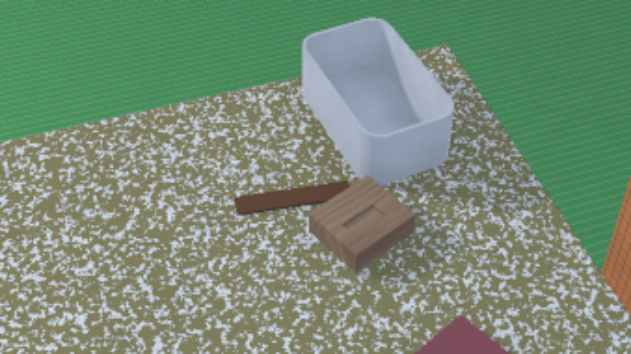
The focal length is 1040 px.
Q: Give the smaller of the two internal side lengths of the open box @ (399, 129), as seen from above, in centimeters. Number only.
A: 9
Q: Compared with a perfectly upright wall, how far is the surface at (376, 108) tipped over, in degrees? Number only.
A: 90
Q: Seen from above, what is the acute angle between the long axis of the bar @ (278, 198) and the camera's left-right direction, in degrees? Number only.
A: 11
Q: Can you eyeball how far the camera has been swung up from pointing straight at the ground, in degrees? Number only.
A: 44
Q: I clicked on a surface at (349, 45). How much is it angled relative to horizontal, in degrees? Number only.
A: 90
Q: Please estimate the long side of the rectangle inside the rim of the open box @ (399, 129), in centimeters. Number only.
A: 16
